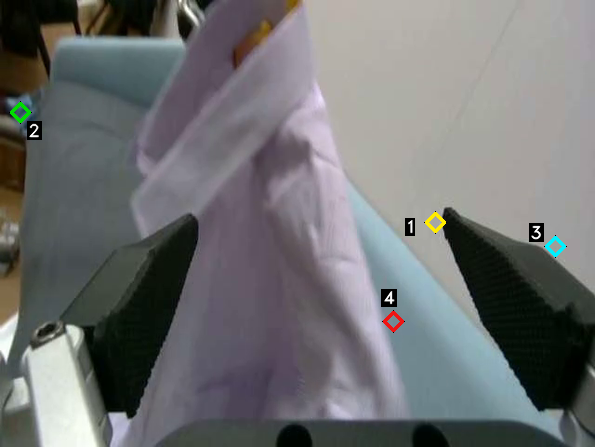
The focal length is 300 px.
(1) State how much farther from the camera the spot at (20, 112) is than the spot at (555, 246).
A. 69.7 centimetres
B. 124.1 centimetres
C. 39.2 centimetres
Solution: A
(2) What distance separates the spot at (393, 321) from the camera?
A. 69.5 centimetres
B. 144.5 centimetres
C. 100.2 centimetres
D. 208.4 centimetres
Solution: A
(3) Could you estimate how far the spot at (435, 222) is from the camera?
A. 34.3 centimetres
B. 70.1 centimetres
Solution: B
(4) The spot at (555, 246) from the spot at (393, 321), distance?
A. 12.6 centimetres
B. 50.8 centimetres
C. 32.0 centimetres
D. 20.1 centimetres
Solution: C
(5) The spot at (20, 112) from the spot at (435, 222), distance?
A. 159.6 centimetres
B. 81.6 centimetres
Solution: A
